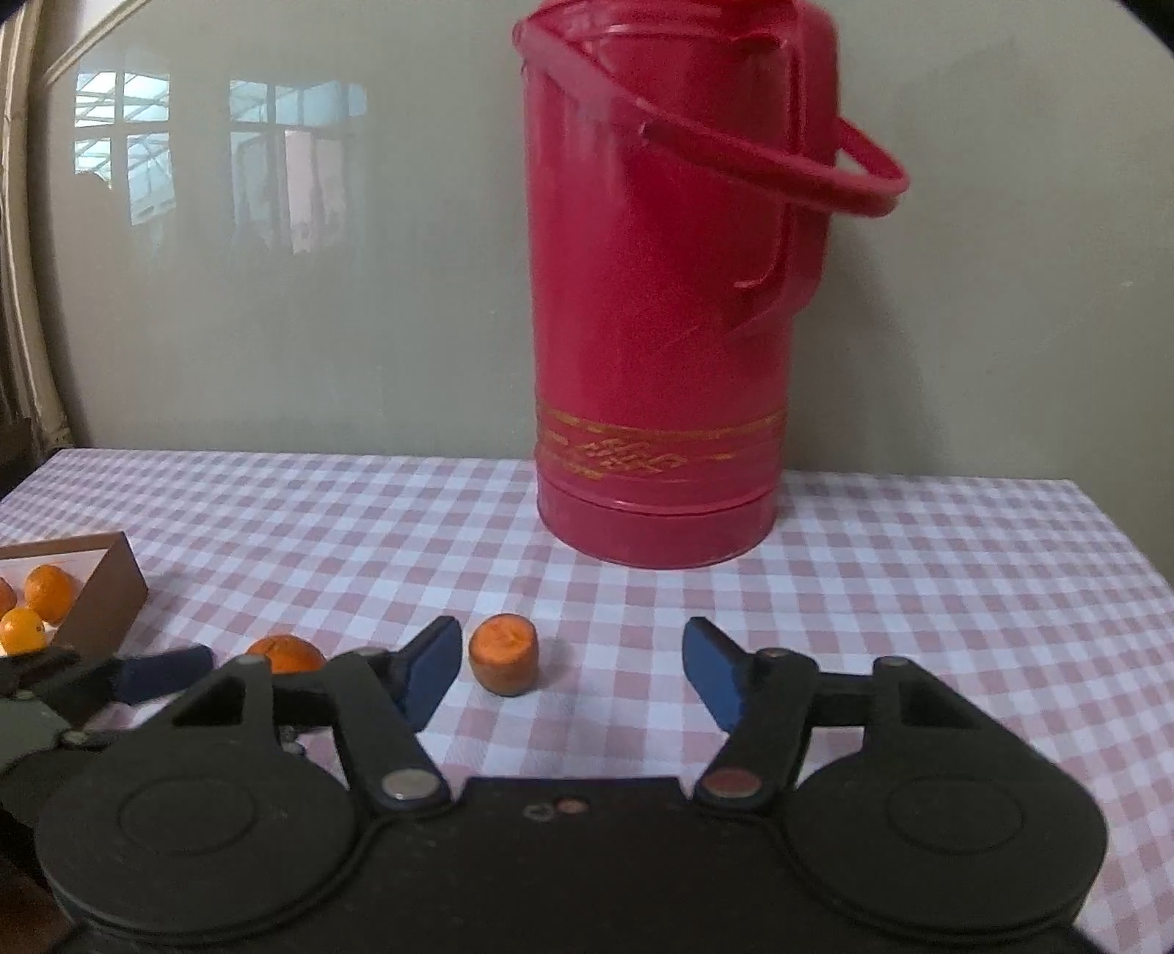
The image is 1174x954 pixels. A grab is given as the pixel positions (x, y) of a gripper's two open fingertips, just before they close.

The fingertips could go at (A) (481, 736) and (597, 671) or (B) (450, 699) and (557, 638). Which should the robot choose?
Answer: B

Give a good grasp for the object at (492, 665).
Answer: [[449, 677], [566, 660]]

